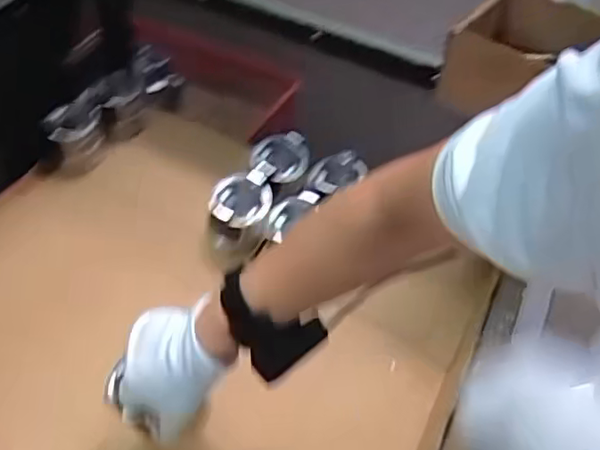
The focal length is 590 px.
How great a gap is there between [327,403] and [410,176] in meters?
0.384

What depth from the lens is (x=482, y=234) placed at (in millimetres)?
315

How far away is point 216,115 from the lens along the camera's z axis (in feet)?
5.392

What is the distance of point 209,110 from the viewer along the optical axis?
5.343 ft

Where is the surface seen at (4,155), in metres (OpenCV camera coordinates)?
(-0.555, -0.131, 1.079)

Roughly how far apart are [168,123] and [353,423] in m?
0.546

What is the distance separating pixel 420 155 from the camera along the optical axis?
42.4cm

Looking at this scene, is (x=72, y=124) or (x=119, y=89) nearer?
(x=72, y=124)

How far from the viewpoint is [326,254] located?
17.39 inches

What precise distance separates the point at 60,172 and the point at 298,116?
739mm

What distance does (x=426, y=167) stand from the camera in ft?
1.394

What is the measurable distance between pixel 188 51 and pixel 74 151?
0.653 metres

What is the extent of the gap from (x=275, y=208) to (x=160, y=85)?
2.844 feet

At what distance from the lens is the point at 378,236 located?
0.443 m

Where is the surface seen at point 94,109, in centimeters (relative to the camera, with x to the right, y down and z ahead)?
(-32.3, -18.2, 89.9)

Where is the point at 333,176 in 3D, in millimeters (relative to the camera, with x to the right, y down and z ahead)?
(48, -72, 856)

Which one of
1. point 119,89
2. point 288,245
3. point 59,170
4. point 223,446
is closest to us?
point 288,245

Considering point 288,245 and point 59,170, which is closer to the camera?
point 288,245

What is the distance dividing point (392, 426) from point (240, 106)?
1.089m

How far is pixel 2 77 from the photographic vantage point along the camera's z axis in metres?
0.937

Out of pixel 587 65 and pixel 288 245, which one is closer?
pixel 587 65

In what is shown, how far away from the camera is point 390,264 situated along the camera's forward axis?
45.9 centimetres

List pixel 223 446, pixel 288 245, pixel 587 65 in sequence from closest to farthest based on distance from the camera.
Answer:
pixel 587 65, pixel 288 245, pixel 223 446
